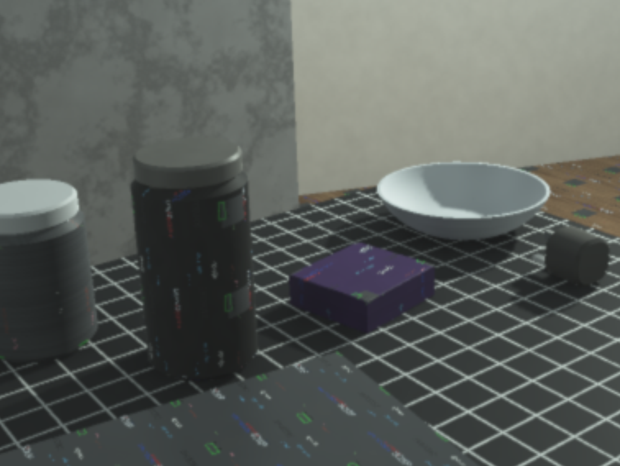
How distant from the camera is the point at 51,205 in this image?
639mm

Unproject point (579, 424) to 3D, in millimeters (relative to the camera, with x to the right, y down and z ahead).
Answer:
(161, 114, 576)

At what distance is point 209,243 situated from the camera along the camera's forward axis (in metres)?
0.598

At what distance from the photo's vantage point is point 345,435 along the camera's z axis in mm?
528

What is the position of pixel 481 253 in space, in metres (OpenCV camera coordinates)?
(0.146, 0.017, 0.819)

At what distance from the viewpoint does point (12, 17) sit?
0.985 metres

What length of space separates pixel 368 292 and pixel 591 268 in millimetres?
183

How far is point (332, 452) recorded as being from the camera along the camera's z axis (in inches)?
20.24

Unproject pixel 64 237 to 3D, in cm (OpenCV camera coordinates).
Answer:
(-16.4, 0.3, 64.6)

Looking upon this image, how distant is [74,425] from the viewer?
594mm

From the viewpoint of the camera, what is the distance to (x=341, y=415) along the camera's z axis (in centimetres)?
54.6

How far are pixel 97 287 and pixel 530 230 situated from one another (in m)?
0.382

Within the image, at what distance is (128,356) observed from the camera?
2.206 ft

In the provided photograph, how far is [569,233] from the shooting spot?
2.464ft
